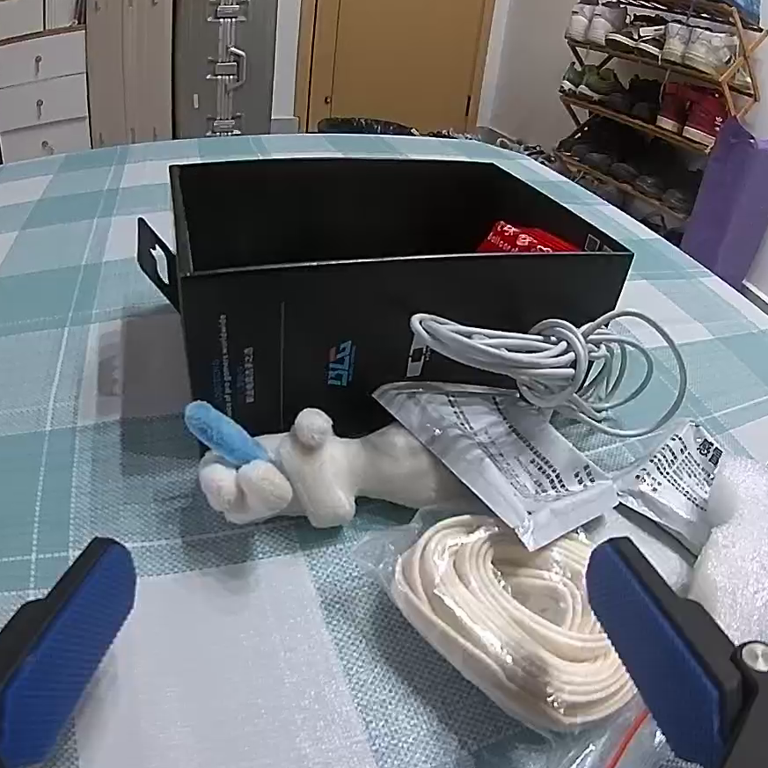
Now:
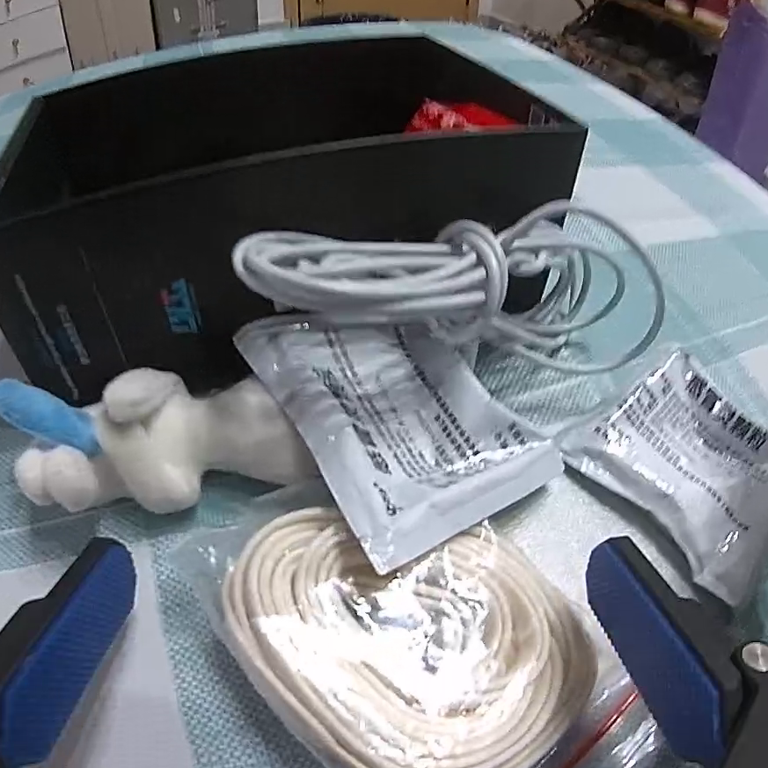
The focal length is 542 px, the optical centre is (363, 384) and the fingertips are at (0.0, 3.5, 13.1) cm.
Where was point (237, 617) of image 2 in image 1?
[416, 595]
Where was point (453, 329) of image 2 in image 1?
[547, 397]
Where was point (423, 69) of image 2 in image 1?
[493, 194]
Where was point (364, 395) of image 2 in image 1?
[480, 442]
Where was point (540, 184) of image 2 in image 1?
[595, 294]
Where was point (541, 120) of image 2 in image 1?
[596, 246]
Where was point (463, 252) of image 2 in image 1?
[553, 341]
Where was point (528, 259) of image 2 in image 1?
[594, 349]
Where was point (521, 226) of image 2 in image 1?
[595, 323]
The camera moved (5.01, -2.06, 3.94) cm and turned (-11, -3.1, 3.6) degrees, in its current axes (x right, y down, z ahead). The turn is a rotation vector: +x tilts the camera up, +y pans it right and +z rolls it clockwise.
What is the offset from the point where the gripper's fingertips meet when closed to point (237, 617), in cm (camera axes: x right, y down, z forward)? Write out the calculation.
In image 1: (416, 595)
Lens distortion: significant, but it mostly cancels in the depth
With the camera's turn undone = (416, 595) rotated by (11, 3.1, -3.6) degrees = (452, 479)
Parallax in x = 452 - 237 = 215 px
Pixels from centre = 452 - 363 = 89 px
Depth = (focal length × move right - pixels from centre × move ahead) / parallax = (542 × 5.01 - 89 × 3.94) / 215 = (2715.42 - 350.66) / 215 = 2364.76 / 215 = 11.0 cm
Right of the camera ≈ -2.8 cm
Down from the camera ≈ 5.2 cm
From the fingertips = (right, down, depth) - fingertips = (-2.8, 5.2, 11.0) - (0.0, 3.5, 13.1) = (-2.8, 1.7, -2.1) cm
Would closing now pinch that exact spot? maybe
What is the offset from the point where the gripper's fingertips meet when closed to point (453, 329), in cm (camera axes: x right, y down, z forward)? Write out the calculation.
In image 1: (547, 397)
Lens distortion: small
With the camera's turn undone = (547, 397) rotated by (11, 3.1, -3.6) degrees = (581, 278)
Parallax in x = 581 - 453 = 128 px
Pixels from centre = 581 - 363 = 218 px
Depth = (focal length × move right - pixels from centre × move ahead) / parallax = (542 × 5.01 - 218 × 3.94) / 128 = (2715.42 - 858.92) / 128 = 1856.5 / 128 = 14.5 cm
Right of the camera = (x - centre x) × depth / focal length = (453 - 363) × 14.5 / 542 = 2.4 cm
Down from the camera = (y - centre y) × depth / focal length = (329 - 384) × 14.5 / 542 = -1.5 cm
From the fingertips = (right, down, depth) - fingertips = (2.4, -1.5, 14.5) - (0.0, 3.5, 13.1) = (2.4, -5.0, 1.4) cm
Would closing now pinch that exact spot? no
